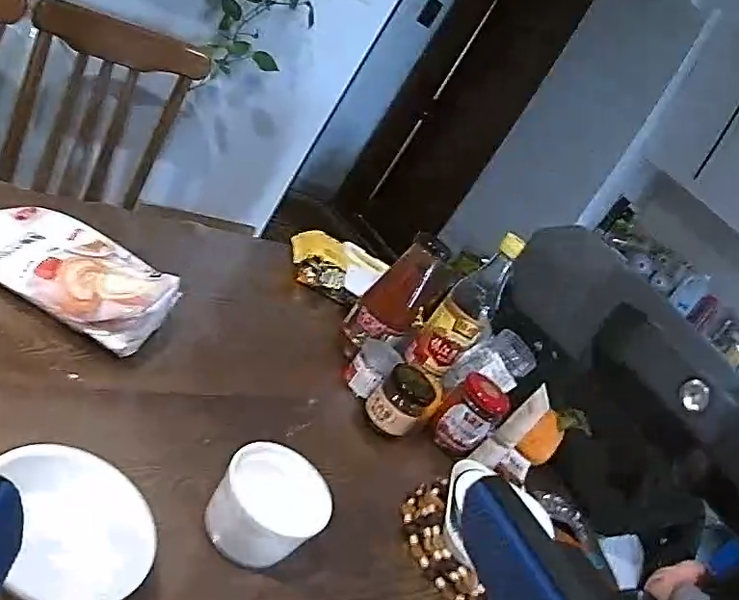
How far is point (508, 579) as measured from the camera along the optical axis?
3.67 inches

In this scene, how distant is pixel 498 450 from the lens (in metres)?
0.61

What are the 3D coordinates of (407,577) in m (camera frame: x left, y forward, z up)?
(-0.041, 0.482, -0.242)

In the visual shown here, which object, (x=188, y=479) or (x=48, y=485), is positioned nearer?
(x=48, y=485)

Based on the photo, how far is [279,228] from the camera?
2.85 m

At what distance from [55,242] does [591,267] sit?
1.755 ft

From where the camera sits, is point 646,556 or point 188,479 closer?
point 188,479

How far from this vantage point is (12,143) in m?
1.05

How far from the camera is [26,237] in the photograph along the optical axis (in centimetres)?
50.2

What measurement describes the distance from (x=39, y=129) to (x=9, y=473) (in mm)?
1141

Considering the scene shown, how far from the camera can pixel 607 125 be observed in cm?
254.4

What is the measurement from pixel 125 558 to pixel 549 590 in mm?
303

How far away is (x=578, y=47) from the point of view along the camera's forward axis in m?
2.72

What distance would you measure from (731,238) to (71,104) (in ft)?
8.51

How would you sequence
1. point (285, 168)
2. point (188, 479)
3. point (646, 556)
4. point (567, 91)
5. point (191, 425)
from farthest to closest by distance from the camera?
point (567, 91)
point (285, 168)
point (646, 556)
point (191, 425)
point (188, 479)

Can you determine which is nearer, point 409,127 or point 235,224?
point 235,224

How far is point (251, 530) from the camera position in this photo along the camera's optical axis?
36.5 cm

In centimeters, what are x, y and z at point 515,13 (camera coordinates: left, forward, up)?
(-91.4, 308.5, 164.1)

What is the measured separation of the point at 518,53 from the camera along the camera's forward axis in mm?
3028

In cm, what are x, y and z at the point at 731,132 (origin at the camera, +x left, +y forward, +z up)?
(-164.3, 219.5, 73.0)

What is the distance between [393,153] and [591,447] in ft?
10.07

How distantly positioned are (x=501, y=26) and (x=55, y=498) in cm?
346.4

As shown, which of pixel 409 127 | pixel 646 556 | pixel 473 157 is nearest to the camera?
pixel 646 556
